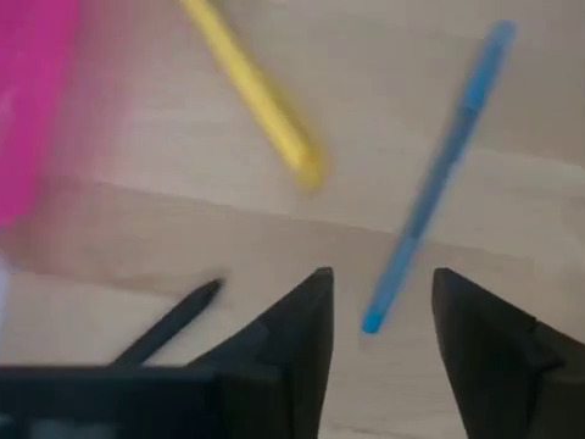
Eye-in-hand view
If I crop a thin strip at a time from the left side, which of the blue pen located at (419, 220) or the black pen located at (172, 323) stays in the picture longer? the blue pen
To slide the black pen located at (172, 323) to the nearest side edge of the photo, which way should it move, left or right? left
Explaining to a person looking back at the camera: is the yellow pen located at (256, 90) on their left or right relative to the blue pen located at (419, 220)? right
